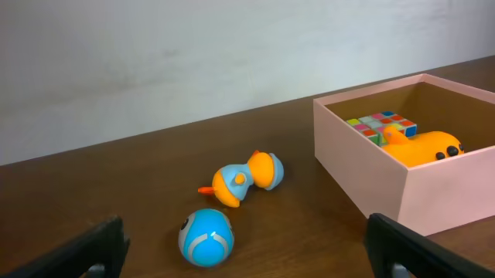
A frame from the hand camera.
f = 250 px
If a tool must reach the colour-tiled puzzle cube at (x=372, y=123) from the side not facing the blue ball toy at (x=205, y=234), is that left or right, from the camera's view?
right
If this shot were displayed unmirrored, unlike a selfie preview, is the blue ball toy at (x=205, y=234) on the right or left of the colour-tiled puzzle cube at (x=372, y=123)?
left
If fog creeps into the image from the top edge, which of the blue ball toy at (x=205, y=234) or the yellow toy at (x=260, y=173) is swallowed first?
the yellow toy
